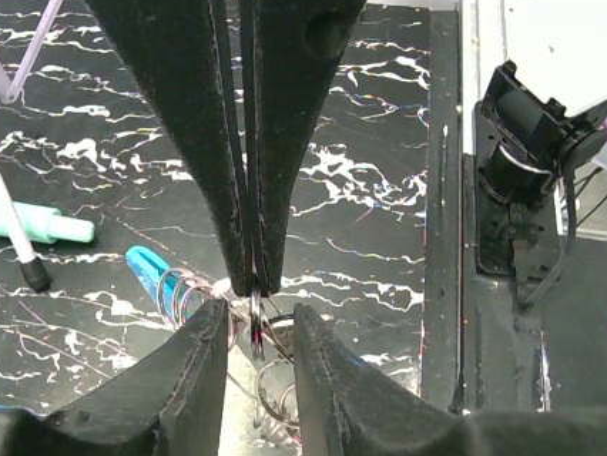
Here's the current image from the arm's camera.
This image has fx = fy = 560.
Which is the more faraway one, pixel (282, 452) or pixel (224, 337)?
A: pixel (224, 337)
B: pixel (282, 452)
B
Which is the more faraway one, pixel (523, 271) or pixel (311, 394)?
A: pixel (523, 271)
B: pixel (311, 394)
A
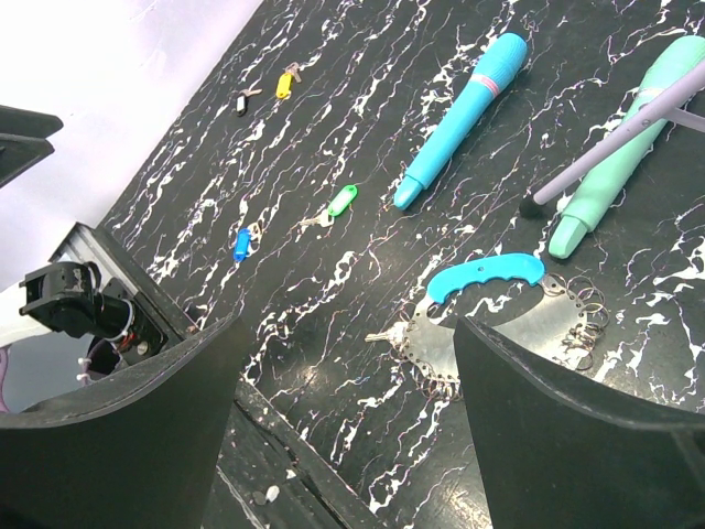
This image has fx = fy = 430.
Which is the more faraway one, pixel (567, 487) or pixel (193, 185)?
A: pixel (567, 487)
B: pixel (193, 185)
B
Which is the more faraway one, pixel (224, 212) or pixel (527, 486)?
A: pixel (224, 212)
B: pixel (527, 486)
A
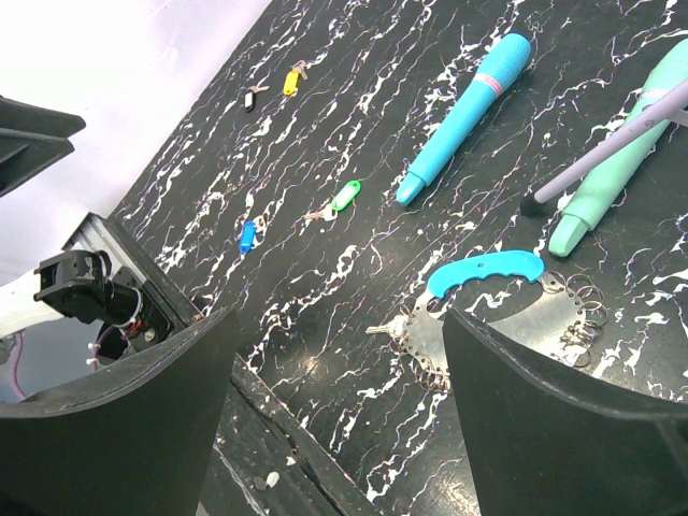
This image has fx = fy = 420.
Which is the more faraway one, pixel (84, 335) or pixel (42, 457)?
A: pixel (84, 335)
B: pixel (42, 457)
A
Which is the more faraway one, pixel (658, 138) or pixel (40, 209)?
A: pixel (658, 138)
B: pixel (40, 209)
B
